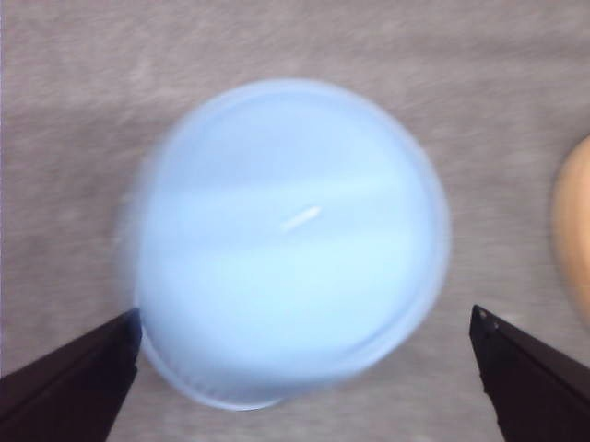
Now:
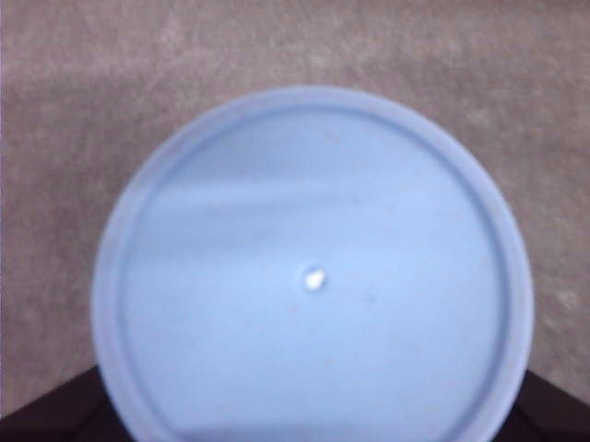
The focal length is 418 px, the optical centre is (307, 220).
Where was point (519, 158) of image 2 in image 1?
[457, 190]
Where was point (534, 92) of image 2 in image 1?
[471, 131]
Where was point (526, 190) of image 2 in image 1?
[464, 219]
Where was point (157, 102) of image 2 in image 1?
[125, 137]
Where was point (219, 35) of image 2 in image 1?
[186, 77]
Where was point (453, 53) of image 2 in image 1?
[398, 96]
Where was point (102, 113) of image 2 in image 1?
[73, 147]
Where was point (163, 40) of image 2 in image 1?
[133, 80]
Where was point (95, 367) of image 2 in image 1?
on the gripper
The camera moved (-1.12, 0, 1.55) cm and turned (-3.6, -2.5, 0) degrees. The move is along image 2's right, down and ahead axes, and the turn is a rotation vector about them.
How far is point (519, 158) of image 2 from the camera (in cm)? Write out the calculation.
Same point in image 1: (457, 190)
Lens distortion: small
Without the rotation = (457, 190) rotated by (3.6, 2.5, 0) degrees = (479, 163)
Disparity in x = 479 − 519 = -40 px
Pixels from centre = 479 − 307 = 172 px
Depth = (focal length × move right − pixels from centre × move ahead) / disparity = (418 × (-1.12) − 172 × 1.55) / (-40) = (-468.16 − 266.6) / (-40) = -734.76 / (-40) = 18.4 cm
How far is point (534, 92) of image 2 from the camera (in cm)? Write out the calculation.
Same point in image 1: (471, 131)
Lens distortion: small
Without the rotation = (471, 131) rotated by (3.6, 2.5, 0) degrees = (495, 101)
Disparity in x = 495 − 534 = -39 px
Pixels from centre = 495 − 307 = 188 px
Depth = (focal length × move right − pixels from centre × move ahead) / disparity = (418 × (-1.12) − 188 × 1.55) / (-39) = (-468.16 − 291.4) / (-39) = -759.56 / (-39) = 19.5 cm
